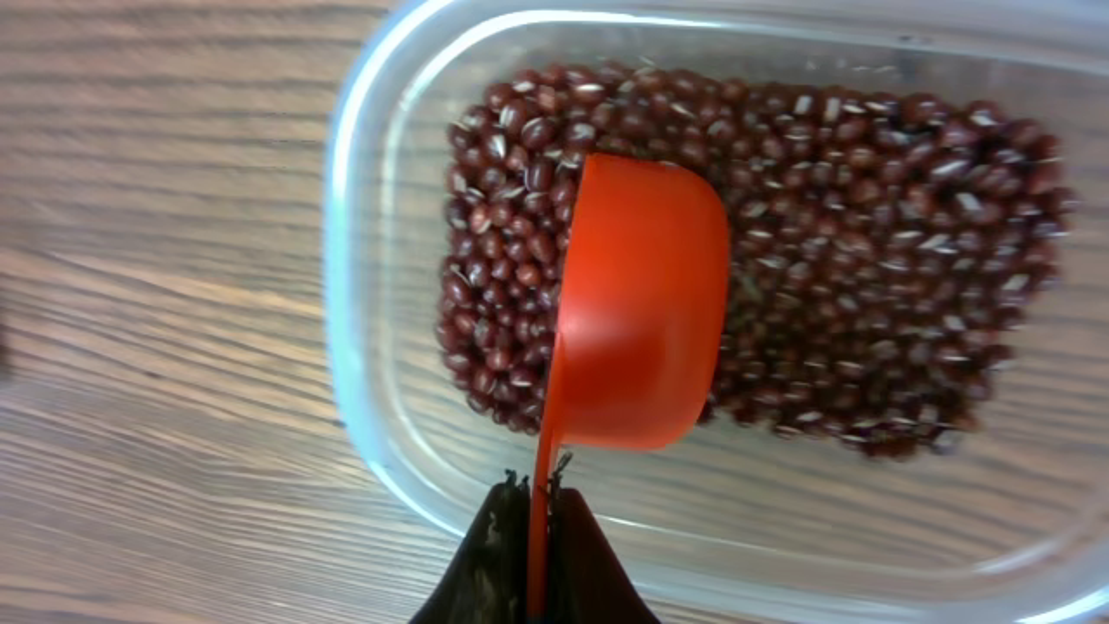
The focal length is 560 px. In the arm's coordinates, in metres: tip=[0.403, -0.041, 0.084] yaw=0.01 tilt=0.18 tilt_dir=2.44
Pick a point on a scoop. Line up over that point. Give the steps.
Scoop: pixel (645, 274)
Where the gripper would land: (588, 333)
Gap right in the picture ≈ 0.014 m
Gap up in the picture ≈ 0.038 m
Picture right, in the arm's axes = (cos(yaw), sin(yaw)) = (cos(0.01), sin(0.01)) = (1.000, 0.010)
Picture up, in the arm's axes = (-sin(yaw), cos(yaw)) = (-0.010, 1.000)
Move = gap right × picture right + gap up × picture up = 0.014 × (1.000, 0.010) + 0.038 × (-0.010, 1.000) = (0.014, 0.038) m
Target = tip + move = (0.403, -0.041) + (0.014, 0.038) = (0.417, -0.003) m
Distance to move = √(0.014² + 0.038²) = 0.040 m
Lined up already (within 0.02 m)? 0.040 ≥ 0.02, so no
